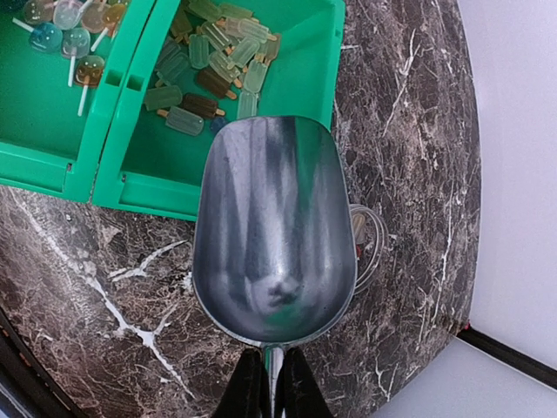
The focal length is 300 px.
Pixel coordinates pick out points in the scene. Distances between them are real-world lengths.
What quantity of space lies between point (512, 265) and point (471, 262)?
0.101m

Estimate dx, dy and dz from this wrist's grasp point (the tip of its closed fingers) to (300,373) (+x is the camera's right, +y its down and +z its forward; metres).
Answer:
(0.008, -0.006, -0.019)

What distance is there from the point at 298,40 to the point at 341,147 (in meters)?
0.124

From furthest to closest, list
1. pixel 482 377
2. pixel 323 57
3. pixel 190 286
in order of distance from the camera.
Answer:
pixel 482 377
pixel 190 286
pixel 323 57

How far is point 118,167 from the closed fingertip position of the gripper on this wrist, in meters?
0.109

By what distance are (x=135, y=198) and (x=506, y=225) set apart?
2.085ft

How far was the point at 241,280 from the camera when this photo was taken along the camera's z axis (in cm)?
9.3

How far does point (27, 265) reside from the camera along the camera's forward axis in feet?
0.591

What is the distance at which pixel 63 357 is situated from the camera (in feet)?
0.668

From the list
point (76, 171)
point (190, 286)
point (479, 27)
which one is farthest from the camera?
point (479, 27)

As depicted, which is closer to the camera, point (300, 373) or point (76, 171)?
point (300, 373)

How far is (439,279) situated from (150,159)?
0.487 m

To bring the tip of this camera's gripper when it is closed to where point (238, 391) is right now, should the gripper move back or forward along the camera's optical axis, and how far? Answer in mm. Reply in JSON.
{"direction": "back", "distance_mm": 27}

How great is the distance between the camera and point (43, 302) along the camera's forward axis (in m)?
0.191

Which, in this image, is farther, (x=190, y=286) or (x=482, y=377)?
(x=482, y=377)

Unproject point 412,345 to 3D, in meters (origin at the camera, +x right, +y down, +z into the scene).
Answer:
(0.260, 0.248, 0.466)

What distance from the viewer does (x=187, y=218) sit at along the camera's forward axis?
17.5cm

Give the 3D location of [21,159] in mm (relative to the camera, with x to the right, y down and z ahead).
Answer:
(-122, -24, 109)

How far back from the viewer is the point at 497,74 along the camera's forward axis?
1.248 feet

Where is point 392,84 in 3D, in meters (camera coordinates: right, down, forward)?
(0.145, -0.150, 0.315)

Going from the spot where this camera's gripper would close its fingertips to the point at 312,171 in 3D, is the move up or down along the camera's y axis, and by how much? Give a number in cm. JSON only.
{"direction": "up", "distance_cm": 6.5}

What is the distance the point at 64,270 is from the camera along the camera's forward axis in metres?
0.197

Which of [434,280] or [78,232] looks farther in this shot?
[434,280]

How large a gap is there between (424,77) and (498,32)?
219 millimetres

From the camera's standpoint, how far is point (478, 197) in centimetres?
47.7

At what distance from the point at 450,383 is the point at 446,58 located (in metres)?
0.686

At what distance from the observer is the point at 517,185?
424 millimetres
